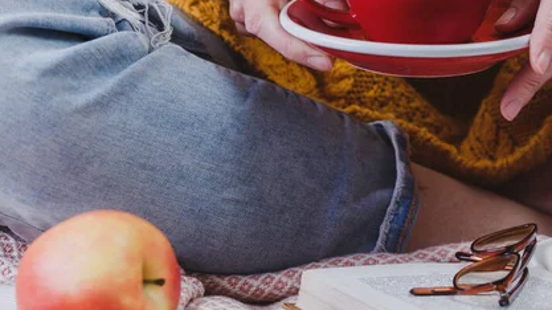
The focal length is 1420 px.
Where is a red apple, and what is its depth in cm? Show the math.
Position in the image: (99, 288)
Edges: (16, 296), (179, 280)
Size in pixels = √((179 − 16)² + (296 − 280)²) = 164 px
True size ≈ 7.7 cm
Depth = focal length × true size ÷ size in pixels = 1420 × 7.7 ÷ 164 = 66.7 cm
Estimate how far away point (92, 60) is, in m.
0.89
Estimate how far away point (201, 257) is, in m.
0.91
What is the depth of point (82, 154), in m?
0.87
